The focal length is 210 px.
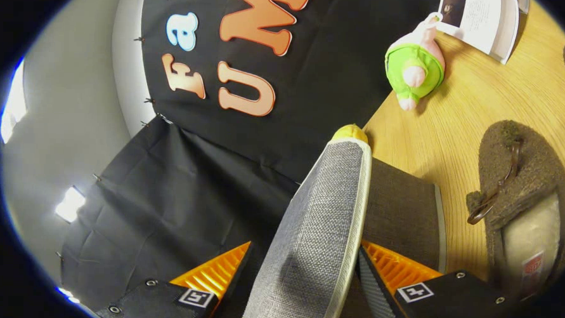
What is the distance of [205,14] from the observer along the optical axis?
0.590 m

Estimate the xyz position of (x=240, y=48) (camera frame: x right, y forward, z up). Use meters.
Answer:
(-0.176, 0.687, 0.485)

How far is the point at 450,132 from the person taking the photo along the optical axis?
246 mm

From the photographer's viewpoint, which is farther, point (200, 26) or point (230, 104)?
point (230, 104)

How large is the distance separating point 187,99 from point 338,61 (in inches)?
35.19

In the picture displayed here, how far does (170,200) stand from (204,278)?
1062 millimetres

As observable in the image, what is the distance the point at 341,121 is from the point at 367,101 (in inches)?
6.05

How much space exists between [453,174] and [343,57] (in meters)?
0.547

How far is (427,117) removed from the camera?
1.086ft

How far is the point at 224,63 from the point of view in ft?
2.539

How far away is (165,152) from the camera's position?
1.148 metres

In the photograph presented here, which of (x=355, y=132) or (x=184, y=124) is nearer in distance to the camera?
(x=355, y=132)

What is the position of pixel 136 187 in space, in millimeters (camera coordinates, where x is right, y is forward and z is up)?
(-837, 956, -185)

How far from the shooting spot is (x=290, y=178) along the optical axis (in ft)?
4.033

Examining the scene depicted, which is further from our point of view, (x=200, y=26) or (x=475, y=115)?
(x=200, y=26)

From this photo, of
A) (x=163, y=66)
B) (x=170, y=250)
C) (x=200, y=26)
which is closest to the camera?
(x=200, y=26)

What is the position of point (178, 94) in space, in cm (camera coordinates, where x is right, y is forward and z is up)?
(-63.6, 108.8, 43.4)

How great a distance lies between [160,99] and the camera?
122.3 centimetres

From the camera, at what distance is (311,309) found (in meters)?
0.088

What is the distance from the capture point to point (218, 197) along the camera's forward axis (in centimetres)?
105.0

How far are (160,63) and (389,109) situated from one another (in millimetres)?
1199

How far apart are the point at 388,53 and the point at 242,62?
609 mm

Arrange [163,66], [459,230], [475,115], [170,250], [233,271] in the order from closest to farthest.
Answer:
[233,271] < [459,230] < [475,115] < [170,250] < [163,66]
